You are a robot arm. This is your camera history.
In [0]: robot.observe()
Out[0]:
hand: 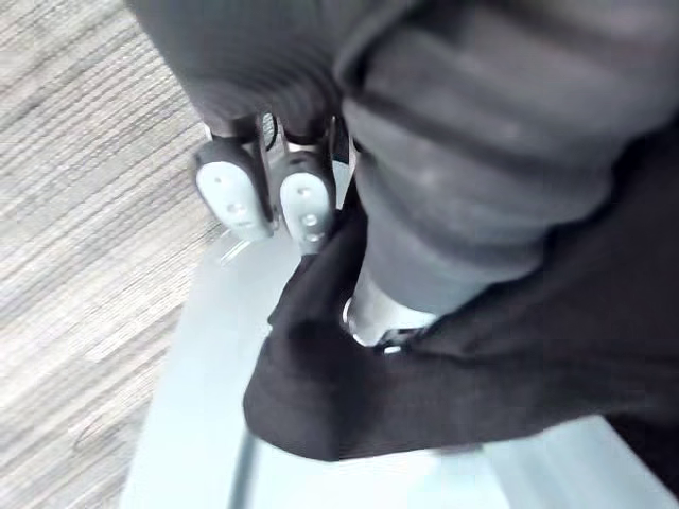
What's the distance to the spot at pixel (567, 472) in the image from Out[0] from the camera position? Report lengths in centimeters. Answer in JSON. {"answer_cm": 6.7}
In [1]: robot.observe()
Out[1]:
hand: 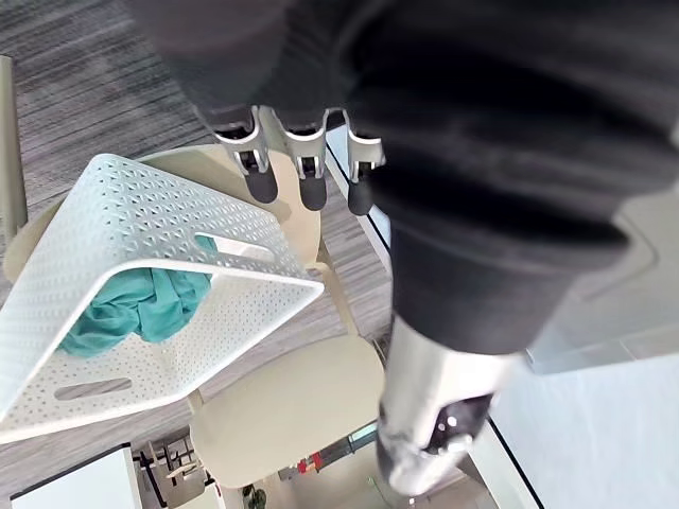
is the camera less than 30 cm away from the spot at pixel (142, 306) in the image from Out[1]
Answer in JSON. {"answer": false}
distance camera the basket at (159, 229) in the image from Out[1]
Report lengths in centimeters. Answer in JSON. {"answer_cm": 28.1}
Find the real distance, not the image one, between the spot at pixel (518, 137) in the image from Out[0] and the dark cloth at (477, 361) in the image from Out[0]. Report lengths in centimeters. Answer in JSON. {"answer_cm": 4.5}
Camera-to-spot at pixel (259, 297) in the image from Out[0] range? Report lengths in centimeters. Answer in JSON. {"answer_cm": 22.0}
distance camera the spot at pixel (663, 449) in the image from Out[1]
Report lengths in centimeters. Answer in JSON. {"answer_cm": 48.0}
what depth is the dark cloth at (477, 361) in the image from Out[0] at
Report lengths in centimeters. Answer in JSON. {"answer_cm": 6.7}
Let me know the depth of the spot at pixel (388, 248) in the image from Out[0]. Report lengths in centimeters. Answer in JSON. {"answer_cm": 6.3}
